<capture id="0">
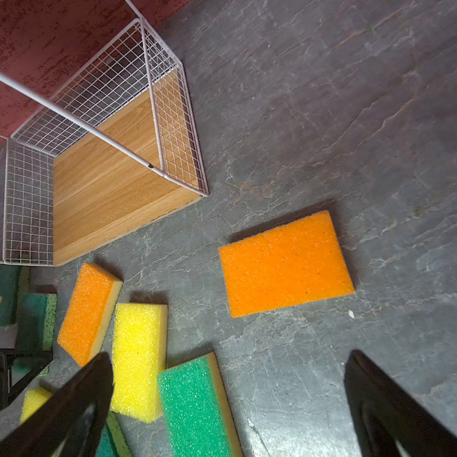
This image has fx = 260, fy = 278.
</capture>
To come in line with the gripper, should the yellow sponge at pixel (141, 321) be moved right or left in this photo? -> right
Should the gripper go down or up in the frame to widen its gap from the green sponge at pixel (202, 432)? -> up
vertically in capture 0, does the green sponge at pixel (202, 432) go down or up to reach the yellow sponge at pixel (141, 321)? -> up
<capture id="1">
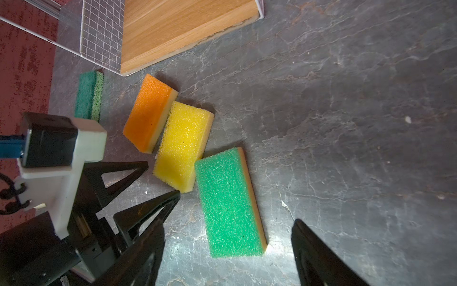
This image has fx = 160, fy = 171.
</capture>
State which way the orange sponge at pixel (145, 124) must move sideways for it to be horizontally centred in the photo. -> right
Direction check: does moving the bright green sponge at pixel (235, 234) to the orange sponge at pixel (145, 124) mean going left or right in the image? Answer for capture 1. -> left
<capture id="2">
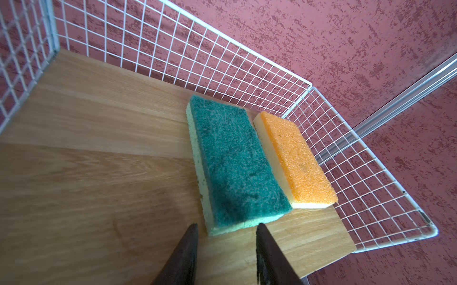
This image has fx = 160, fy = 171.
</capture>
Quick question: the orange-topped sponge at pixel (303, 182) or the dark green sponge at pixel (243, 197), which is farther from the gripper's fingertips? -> orange-topped sponge
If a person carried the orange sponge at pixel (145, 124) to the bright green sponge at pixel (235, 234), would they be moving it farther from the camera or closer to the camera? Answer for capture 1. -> closer
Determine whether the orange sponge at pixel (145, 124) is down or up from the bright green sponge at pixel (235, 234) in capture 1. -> up
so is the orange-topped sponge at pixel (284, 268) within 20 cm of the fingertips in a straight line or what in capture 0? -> Yes
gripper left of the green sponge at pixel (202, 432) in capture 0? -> No
